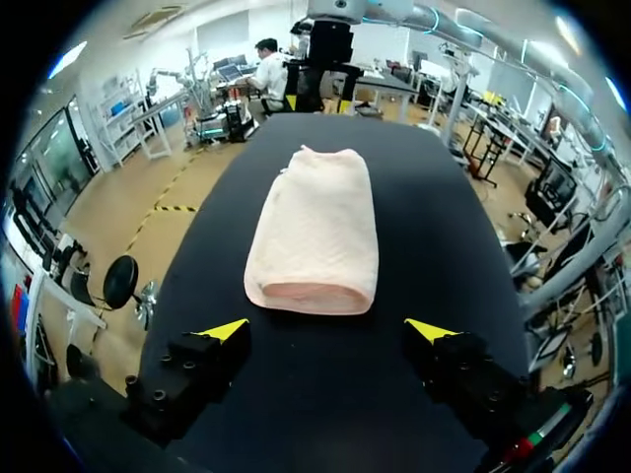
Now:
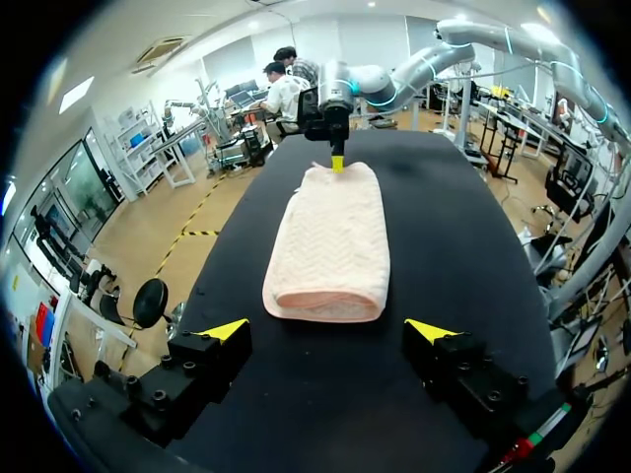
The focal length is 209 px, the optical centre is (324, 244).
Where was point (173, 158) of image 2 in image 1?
[151, 128]
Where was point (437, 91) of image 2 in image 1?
[428, 87]
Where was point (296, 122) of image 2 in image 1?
[281, 101]
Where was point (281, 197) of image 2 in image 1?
[265, 178]
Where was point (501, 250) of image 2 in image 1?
[482, 253]
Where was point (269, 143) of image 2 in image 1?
[250, 120]
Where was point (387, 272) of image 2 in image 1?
[376, 265]
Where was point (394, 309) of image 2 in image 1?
[379, 302]
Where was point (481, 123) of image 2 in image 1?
[468, 125]
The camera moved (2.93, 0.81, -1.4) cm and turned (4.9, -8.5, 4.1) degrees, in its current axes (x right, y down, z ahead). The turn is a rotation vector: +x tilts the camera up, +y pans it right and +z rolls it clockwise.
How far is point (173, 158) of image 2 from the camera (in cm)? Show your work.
Same point in image 1: (151, 128)
Lens distortion: too large to triangulate
Depth ≈ 306.4 cm
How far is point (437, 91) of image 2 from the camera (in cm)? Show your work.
Same point in image 1: (428, 87)
Lens distortion: too large to triangulate
Depth ≈ 270.0 cm
